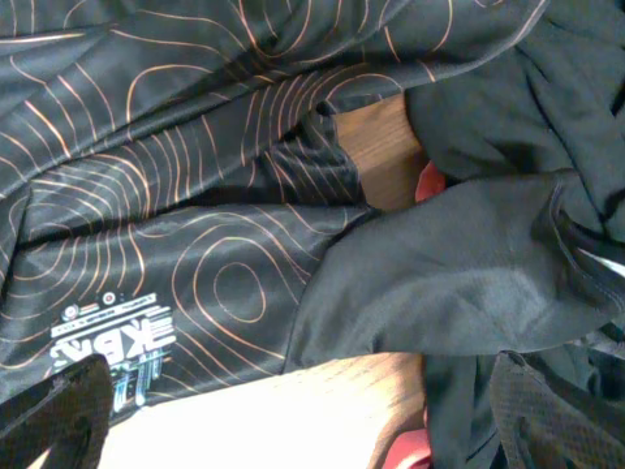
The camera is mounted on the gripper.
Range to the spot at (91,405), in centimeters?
8.6cm.
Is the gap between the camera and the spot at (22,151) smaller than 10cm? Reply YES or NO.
NO
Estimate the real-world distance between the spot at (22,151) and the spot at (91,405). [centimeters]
23.3cm
